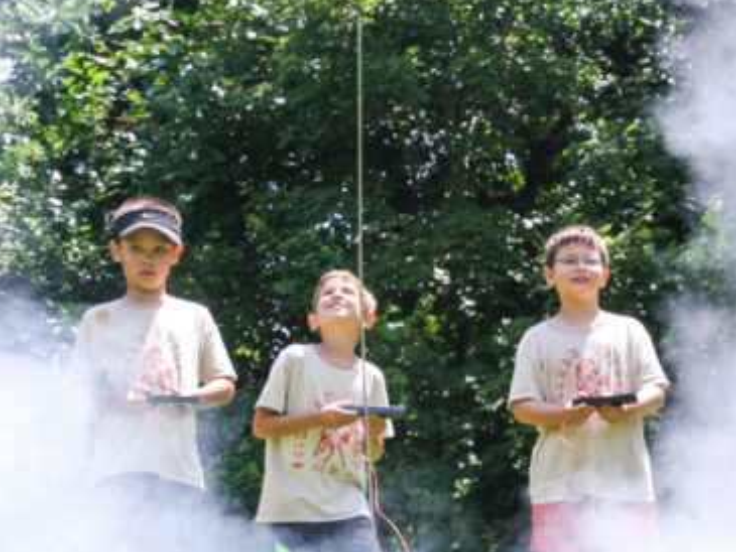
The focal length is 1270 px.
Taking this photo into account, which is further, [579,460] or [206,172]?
[206,172]

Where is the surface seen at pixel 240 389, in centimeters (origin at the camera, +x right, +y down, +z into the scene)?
(-76, 68, 762)

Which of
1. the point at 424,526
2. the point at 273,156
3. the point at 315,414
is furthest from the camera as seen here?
the point at 273,156

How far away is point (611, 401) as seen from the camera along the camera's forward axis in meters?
3.82

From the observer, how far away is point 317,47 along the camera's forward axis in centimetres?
779

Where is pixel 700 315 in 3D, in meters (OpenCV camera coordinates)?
(1.83, 0.22, 6.97)

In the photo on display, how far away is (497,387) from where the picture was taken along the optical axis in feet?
23.1

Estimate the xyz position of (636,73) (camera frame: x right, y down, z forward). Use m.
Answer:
(1.79, -1.35, 8.52)

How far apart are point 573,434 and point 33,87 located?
602cm

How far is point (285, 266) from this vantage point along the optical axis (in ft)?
24.4

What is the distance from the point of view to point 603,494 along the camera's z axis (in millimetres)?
4094

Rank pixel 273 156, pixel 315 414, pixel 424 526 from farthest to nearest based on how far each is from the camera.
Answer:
pixel 273 156 → pixel 424 526 → pixel 315 414

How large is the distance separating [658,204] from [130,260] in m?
4.43

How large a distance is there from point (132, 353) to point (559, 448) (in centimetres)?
143

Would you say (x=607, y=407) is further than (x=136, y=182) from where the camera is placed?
No

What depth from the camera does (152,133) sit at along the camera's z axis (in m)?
8.28

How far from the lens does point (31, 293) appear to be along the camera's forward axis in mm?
7825

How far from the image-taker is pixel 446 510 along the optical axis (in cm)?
701

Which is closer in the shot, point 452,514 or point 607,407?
point 607,407

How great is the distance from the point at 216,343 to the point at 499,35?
14.2 ft

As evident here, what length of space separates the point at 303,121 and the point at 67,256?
1.69m

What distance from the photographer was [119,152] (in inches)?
327

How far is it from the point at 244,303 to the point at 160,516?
398 centimetres
